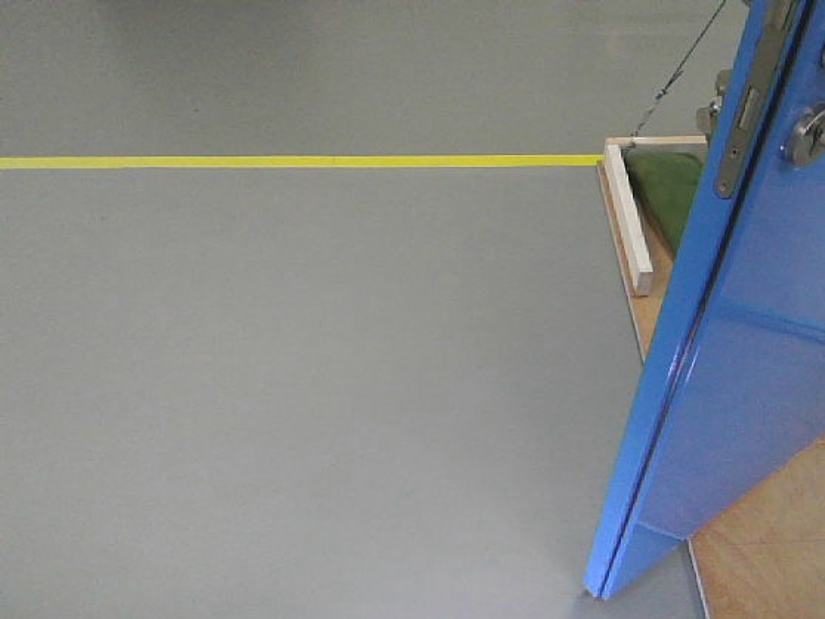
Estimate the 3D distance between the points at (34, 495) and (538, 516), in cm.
99.2
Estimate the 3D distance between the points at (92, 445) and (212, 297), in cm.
46.0
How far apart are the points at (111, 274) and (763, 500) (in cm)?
165.4
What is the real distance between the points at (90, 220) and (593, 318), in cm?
139.6
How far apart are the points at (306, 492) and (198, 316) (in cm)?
59.3
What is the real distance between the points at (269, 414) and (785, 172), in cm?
120.7
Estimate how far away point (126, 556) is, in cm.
138.1
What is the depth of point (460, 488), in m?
1.446
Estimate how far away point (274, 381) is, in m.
1.608
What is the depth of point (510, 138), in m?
2.264
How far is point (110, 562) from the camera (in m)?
1.357
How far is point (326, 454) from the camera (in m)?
1.506
